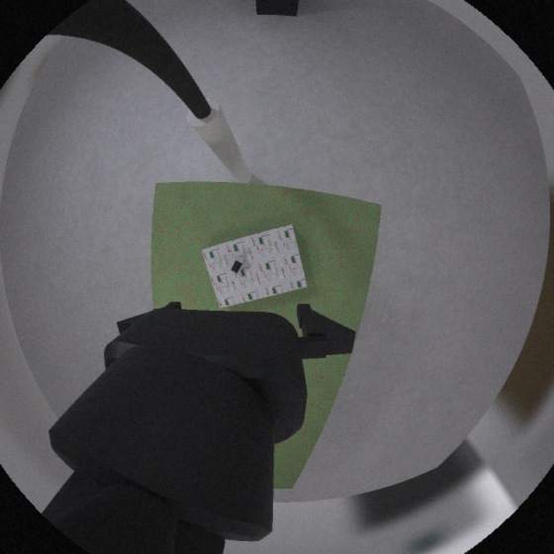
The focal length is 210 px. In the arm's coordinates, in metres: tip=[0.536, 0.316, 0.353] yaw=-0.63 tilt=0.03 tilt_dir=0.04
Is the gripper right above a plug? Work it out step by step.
Plug: pixel (237, 263)
Going straight down, the gripper lands at: (260, 258)
Offset right in the picture ≈ -0.047 m
Offset up in the picture ≈ -0.009 m
Picture right, in the arm's axes = (cos(yaw), sin(yaw)) = (cos(-0.63), sin(-0.63)) = (0.808, -0.589)
Picture up, in the arm's axes = (-sin(yaw), cos(yaw)) = (0.589, 0.808)
Move = offset right × picture right + offset up × picture up = -0.047 × (0.808, -0.589) + (-0.009) × (0.589, 0.808) = (-0.043, 0.020) m
Target = tip + move = (0.536, 0.316) + (-0.043, 0.020) = (0.493, 0.336) m
Distance to move = √((-0.043)² + 0.020²) = 0.047 m
Lined up (within 0.02 m)? 0.047 ≥ 0.02, so no
